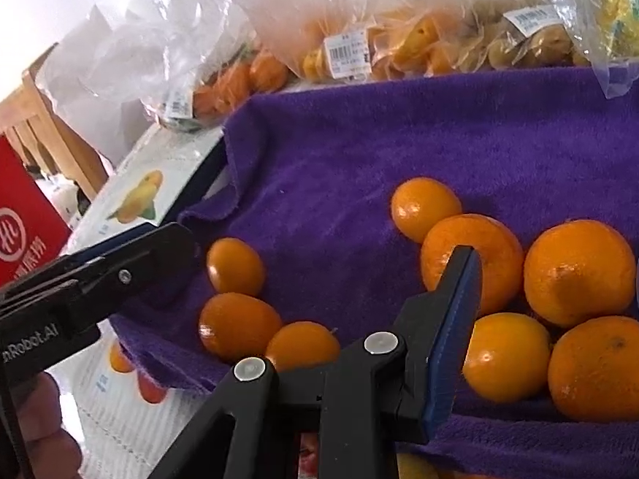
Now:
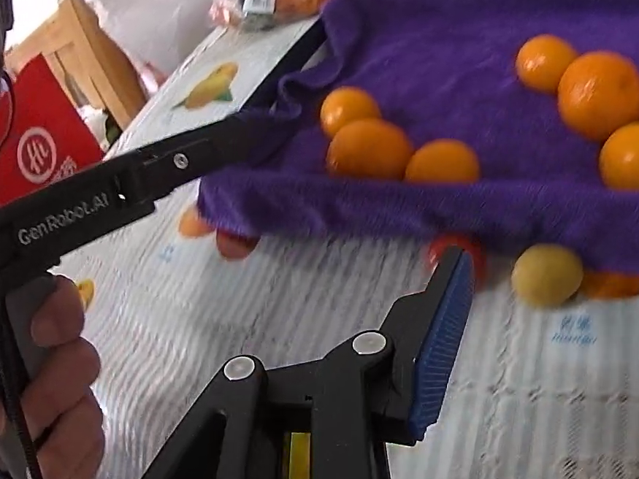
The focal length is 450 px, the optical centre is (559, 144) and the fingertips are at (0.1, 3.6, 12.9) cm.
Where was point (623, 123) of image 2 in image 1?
[486, 311]
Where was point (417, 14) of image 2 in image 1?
[319, 126]
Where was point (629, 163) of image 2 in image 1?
[487, 364]
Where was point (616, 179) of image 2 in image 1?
[475, 380]
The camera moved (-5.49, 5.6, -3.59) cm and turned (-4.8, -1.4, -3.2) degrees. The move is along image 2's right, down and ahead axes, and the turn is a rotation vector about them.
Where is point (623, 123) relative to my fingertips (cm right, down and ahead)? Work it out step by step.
Match in image 1: (486, 311)
Lens distortion: small
Without the rotation = (486, 311) rotated by (4.8, 1.4, 3.2) degrees = (491, 265)
Shift in y = 265 − 123 = 142 px
Pixels from centre = 265 − 144 = 121 px
Depth = (focal length × move down − pixels from centre × move ahead) ÷ shift = (450 × 5.6 − 121 × (-3.59)) ÷ 142 = (2520 − (-434.39)) ÷ 142 = 2954.39 ÷ 142 = 20.8 cm
Right of the camera = (x − centre x) × depth ÷ focal length = (623 − 559) × 20.8 ÷ 450 = 3.0 cm
Down from the camera = (y − centre y) × depth ÷ focal length = (123 − 144) × 20.8 ÷ 450 = -1.0 cm
Offset = (right, down, depth) − fingertips = (3.0, -1.0, 20.8) − (0.1, 3.6, 12.9) = (2.9, -4.6, 7.9) cm
If I closed now, would that point be between the fingertips? no
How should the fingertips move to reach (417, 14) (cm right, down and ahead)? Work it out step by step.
Match in image 1: (319, 126)
Lens distortion: too large to triangulate
Depth ≈ 32.5 cm
Right of the camera ≈ -10.9 cm
Down from the camera ≈ -10.1 cm
Offset = (right, down, depth) − fingertips = (-10.9, -10.1, 32.5) − (0.1, 3.6, 12.9) = (-11.0, -13.7, 19.6) cm
If I closed now, would that point be between the fingertips? no
